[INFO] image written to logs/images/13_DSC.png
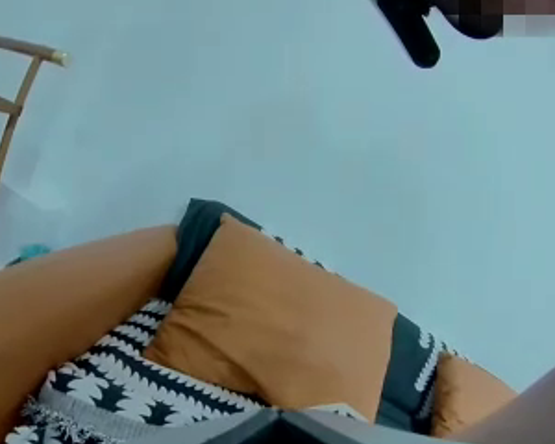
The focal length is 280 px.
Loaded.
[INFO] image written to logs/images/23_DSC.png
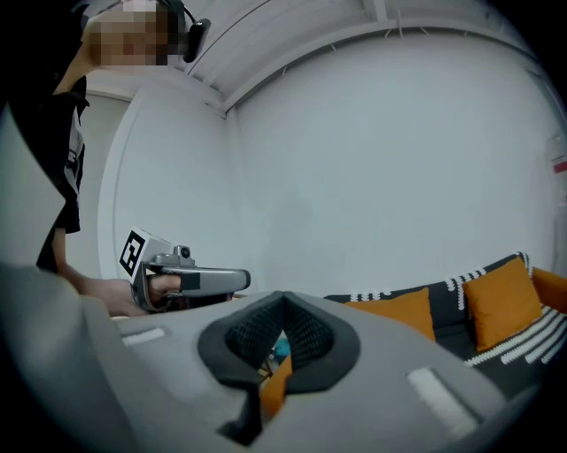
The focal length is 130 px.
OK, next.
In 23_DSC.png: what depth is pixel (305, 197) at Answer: Around 95.1cm
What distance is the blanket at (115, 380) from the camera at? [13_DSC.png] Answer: Around 35.5cm
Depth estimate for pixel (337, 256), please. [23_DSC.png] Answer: Around 82.0cm
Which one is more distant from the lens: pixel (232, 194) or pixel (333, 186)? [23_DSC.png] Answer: Pixel (232, 194)
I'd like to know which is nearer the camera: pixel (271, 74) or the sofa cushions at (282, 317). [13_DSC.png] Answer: The sofa cushions at (282, 317)
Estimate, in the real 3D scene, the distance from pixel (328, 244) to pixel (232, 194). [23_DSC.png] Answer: Around 105.4cm
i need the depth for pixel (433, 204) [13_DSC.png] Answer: Around 80.0cm
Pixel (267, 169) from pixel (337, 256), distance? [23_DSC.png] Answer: Around 91.6cm
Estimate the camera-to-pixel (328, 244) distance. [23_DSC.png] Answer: Around 85.7cm
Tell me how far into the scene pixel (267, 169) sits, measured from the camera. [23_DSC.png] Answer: Around 113.6cm
